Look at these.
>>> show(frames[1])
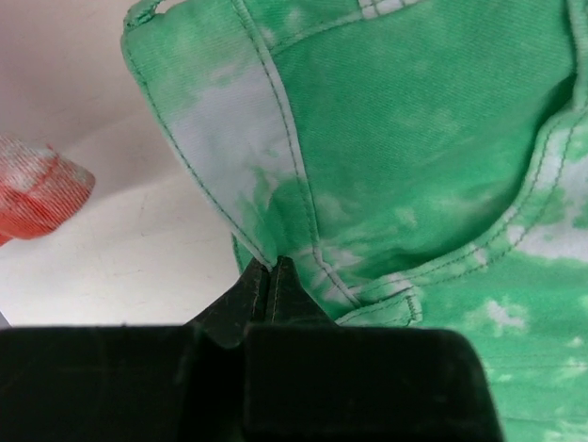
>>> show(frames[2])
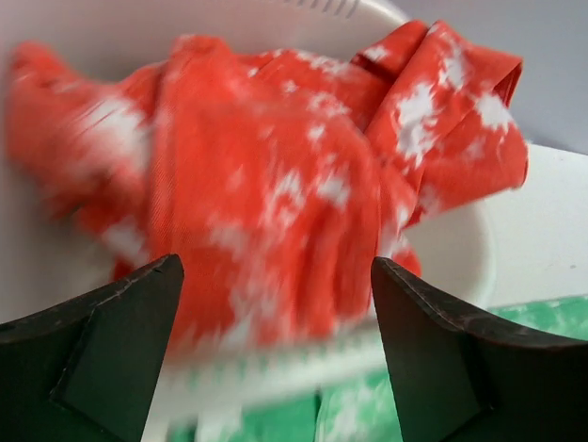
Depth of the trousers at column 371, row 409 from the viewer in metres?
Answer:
0.361 meters
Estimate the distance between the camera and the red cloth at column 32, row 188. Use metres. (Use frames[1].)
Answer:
0.094 meters
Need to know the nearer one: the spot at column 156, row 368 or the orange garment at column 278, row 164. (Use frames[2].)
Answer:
the spot at column 156, row 368
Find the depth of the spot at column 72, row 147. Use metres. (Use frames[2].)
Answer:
0.189 meters
